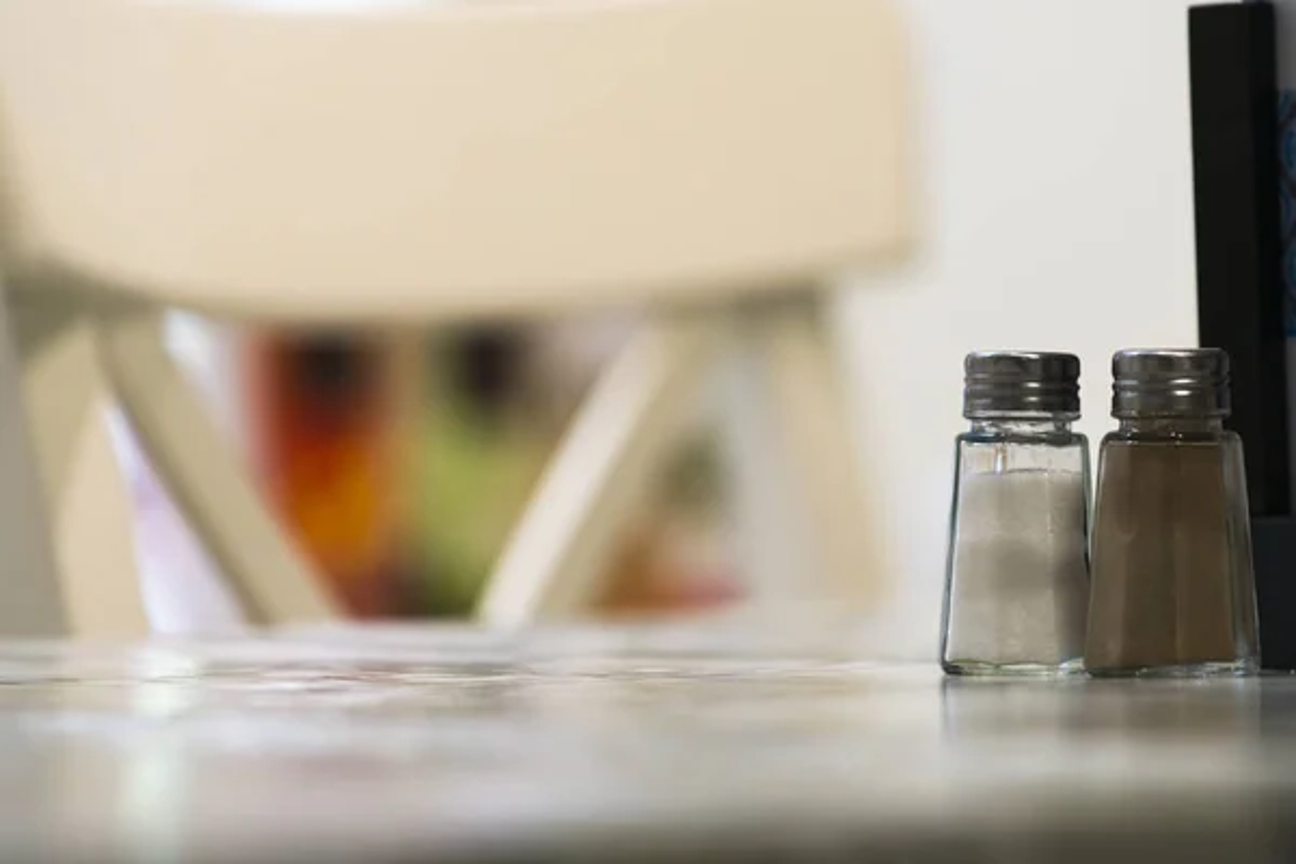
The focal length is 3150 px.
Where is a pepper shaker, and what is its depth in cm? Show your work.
Position in the image: (1171, 525)
Edge pixels: (1171, 353), (1171, 672)
Apparent size = 672 - 353 = 319 px
Real size ≈ 9.6 cm
Distance = focal length * real size / apparent size = 3150 * 9.6 / 319 = 94.8 cm
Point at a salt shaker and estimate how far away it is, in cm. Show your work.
Position in the image: (1018, 519)
Edge pixels: (1011, 672), (1024, 353)
Apparent size = sqrt((1024 - 1011)^2 + (672 - 353)^2) = 319 px
Real size ≈ 9.9 cm
Distance = focal length * real size / apparent size = 3150 * 9.9 / 319 = 97.8 cm
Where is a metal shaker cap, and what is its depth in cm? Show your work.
Position in the image: (1020, 385)
Edge pixels: (964, 385), (1078, 385)
Apparent size = 1078 - 964 = 114 px
Real size ≈ 3.5 cm
Distance = focal length * real size / apparent size = 3150 * 3.5 / 114 = 96.7 cm
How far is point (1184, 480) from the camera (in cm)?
95.0
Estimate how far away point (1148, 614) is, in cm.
93.8
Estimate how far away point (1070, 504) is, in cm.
97.9
